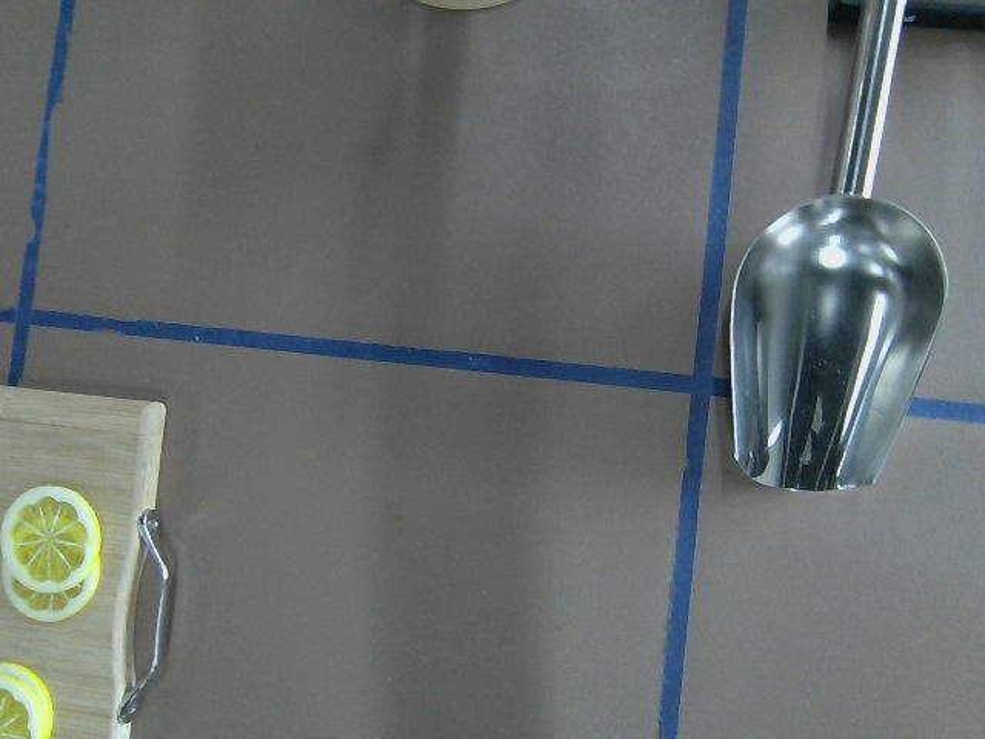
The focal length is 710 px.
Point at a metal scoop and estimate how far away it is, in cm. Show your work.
Location: (839, 291)
Endpoints: (773, 224), (945, 275)
Size in the image = sqrt((945 - 773)^2 + (275 - 224)^2) = 179 px
True size: about 8.1 cm
Depth = focal length * true size / size in the image = 710 * 8.1 / 179 = 32.1 cm
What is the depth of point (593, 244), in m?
0.40
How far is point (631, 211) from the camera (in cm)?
39.3
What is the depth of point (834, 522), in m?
0.37
